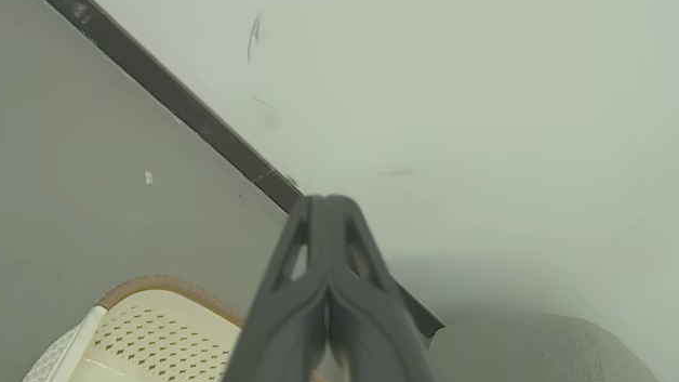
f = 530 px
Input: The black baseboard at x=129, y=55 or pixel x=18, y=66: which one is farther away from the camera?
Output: black baseboard at x=129, y=55
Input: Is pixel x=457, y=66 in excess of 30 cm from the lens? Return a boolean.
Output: true
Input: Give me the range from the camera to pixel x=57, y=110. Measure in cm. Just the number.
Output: 54.8
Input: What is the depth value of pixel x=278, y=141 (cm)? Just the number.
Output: 68.4
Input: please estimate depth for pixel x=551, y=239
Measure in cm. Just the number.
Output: 71.6
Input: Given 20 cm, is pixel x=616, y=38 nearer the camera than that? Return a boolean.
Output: false
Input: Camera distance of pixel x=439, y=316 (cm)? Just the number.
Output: 88.5
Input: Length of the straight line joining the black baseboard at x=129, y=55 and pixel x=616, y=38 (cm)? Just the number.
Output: 54.0
